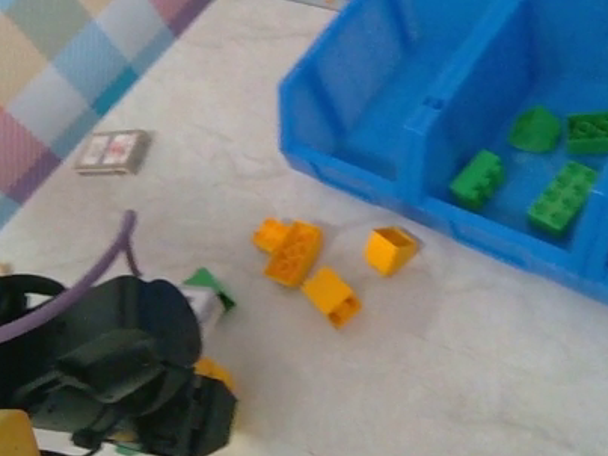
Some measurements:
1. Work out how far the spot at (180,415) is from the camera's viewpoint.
Maybe 41.9 cm.
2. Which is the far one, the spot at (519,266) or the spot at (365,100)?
The farther one is the spot at (365,100).
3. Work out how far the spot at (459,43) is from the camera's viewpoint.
Looks like 62.7 cm.
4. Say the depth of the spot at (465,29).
Estimated at 60.3 cm.
